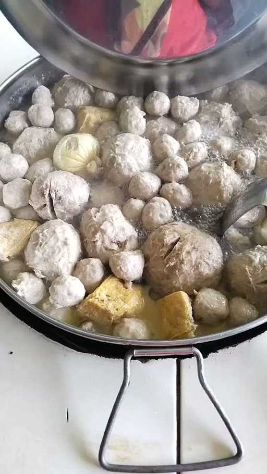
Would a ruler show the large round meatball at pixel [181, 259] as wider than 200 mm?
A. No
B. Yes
A. No
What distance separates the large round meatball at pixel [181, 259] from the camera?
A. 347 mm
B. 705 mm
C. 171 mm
B. 705 mm
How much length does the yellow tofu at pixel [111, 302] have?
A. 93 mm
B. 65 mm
B. 65 mm
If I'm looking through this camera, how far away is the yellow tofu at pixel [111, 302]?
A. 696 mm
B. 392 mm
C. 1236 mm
A. 696 mm
